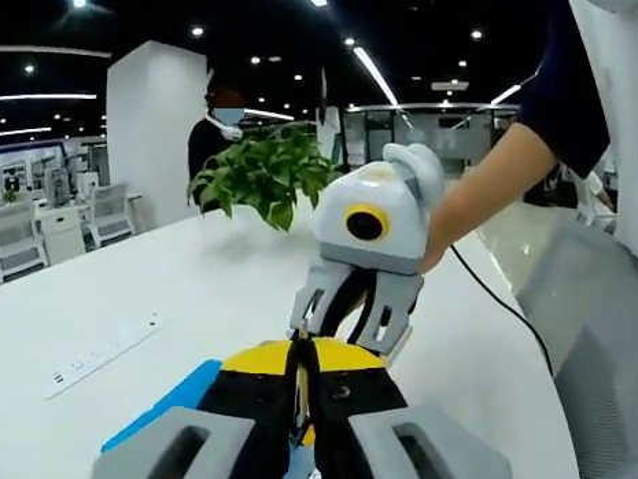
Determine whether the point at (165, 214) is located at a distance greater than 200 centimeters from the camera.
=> yep
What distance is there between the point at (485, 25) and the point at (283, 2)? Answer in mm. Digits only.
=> 2858
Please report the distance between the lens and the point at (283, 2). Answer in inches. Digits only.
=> 95.9
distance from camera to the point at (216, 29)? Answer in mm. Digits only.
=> 2808
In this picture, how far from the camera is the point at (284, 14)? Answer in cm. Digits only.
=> 271.9
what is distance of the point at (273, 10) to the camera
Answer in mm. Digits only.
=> 2597
